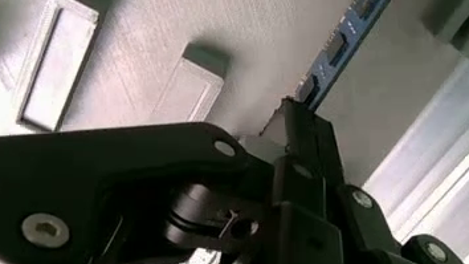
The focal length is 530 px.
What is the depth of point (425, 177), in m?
0.224
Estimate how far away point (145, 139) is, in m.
0.105
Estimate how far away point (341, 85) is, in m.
0.198
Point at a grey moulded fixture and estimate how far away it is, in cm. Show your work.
Position in the image: (76, 8)
Opposite edges: (31, 45), (86, 66)
Apparent span = sqrt((86 - 31)^2 + (66 - 45)^2) = 59 px
Real span: about 1.9 cm
Distance = focal length * real span / apparent span = 530 * 1.9 / 59 = 17.1 cm
